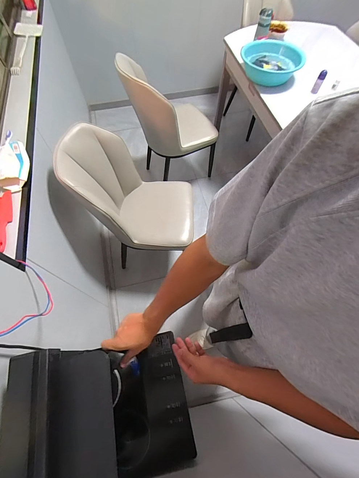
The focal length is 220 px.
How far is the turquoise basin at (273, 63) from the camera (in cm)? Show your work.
Edges: (241, 58), (305, 58)
True size ~ 37.4 cm
Size in pixels = 305 - 241 = 64 px
Depth = focal length * true size / size in pixels = 220 * 37.4 / 64 = 128.6 cm
